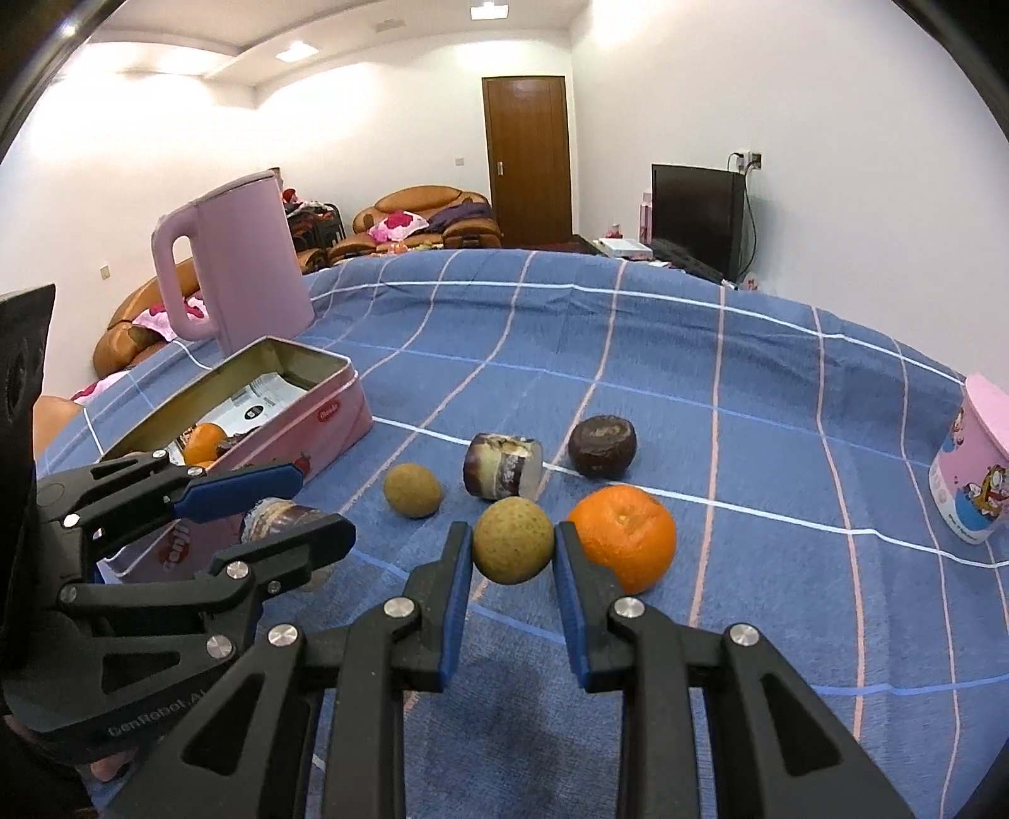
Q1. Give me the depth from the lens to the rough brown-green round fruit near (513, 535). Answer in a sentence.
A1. The distance from the camera to the rough brown-green round fruit near (513, 535) is 11.0 centimeters.

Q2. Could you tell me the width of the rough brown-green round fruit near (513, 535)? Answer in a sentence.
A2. The rough brown-green round fruit near (513, 535) is roughly 2.6 centimeters across.

